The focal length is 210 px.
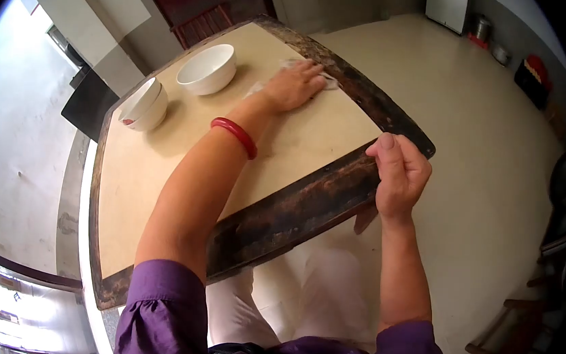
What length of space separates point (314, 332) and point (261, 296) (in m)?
0.505

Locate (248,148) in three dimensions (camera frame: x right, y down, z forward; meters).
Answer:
(-0.042, -0.034, 0.248)

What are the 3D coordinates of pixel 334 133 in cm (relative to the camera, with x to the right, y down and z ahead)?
(7.6, -6.3, 29.6)

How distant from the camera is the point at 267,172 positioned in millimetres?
292

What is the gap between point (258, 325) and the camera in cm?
43.6

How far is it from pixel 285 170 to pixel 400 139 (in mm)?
158

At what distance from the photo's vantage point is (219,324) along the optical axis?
0.399 metres

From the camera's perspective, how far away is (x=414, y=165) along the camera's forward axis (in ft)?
0.576

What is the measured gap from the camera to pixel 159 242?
157 mm

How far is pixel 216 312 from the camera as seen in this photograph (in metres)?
0.412

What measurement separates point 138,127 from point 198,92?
0.508 feet

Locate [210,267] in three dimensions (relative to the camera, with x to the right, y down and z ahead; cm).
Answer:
(-9.9, 12.3, 25.4)

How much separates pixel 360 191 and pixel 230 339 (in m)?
0.459

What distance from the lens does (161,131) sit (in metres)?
0.418

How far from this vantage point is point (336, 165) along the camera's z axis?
277 mm

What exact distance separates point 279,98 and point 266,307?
0.856 metres

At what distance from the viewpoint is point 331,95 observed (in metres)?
0.332
